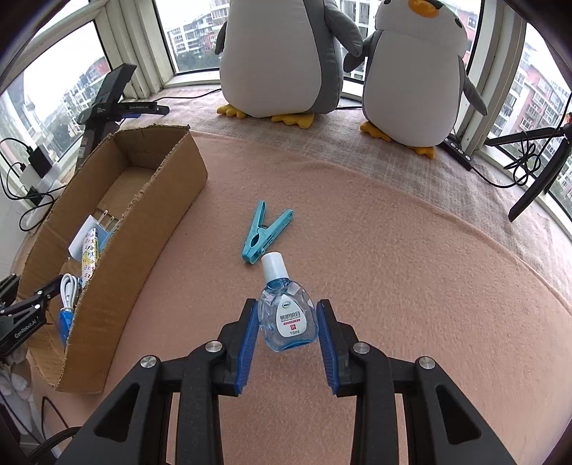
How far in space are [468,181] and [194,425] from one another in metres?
0.34

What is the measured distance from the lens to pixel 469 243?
0.17m

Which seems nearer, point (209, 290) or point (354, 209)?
point (209, 290)

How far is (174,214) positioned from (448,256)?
250mm

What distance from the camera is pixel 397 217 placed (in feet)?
0.60

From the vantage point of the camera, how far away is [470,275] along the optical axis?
151mm

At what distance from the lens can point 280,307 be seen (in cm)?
10.8

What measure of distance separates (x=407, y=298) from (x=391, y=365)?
0.10m

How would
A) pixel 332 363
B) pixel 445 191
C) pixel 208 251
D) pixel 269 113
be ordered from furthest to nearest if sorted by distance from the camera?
1. pixel 269 113
2. pixel 445 191
3. pixel 208 251
4. pixel 332 363

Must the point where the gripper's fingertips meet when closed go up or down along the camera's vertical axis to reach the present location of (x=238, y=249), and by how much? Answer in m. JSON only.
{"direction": "up", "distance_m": 0.035}

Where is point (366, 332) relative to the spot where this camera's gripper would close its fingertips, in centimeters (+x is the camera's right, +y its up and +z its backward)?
(5.5, -2.3, -1.2)

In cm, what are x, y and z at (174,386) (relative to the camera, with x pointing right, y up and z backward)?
(-4.2, -5.1, -6.2)

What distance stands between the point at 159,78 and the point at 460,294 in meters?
0.71

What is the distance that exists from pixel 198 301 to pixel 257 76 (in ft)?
0.84

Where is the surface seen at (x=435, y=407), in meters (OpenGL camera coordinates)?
(0.046, -0.049, -0.042)

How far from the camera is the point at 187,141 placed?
15.6cm

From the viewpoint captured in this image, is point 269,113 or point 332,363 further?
point 269,113

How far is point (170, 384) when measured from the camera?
6.2 cm

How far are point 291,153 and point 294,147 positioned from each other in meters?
0.02

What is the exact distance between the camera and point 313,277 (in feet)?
0.53

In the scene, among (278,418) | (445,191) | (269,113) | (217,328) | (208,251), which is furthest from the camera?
(269,113)

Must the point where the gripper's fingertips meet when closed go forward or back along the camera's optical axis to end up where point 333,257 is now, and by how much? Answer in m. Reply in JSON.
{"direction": "forward", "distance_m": 0.039}

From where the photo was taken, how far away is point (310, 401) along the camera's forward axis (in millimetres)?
122

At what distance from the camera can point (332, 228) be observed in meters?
0.18

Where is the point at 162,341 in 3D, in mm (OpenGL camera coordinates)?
(-99, -74, -143)

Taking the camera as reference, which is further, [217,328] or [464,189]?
[464,189]

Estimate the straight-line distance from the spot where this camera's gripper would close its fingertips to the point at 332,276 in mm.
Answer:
48
